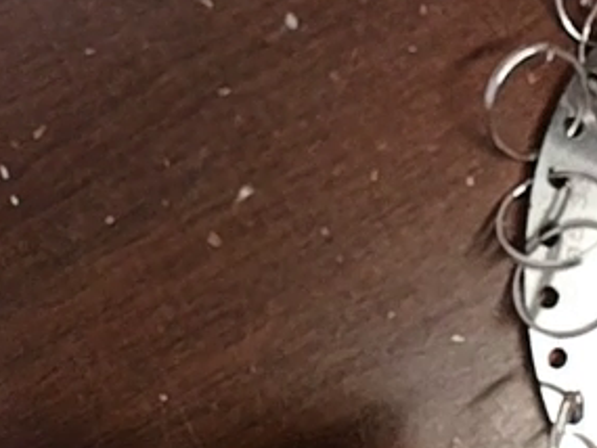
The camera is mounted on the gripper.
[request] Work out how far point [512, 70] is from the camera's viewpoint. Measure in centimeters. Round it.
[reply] About 13 centimeters
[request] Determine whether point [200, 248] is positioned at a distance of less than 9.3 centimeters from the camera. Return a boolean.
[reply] False
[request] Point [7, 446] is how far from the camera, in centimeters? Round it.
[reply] About 12 centimeters
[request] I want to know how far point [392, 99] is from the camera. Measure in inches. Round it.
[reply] About 5 inches
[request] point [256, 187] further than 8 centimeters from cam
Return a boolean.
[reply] True
